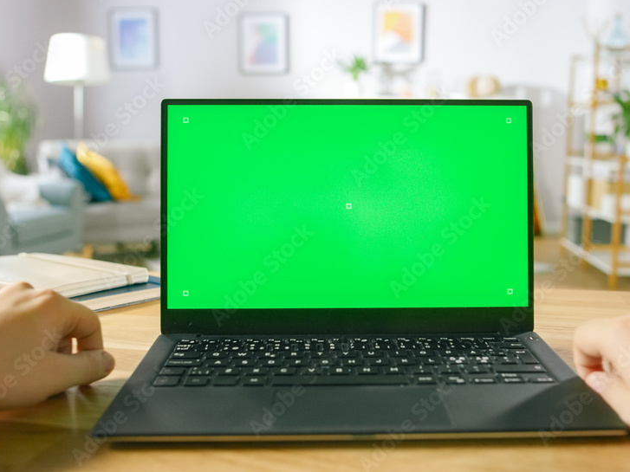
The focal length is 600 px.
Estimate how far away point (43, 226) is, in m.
3.27
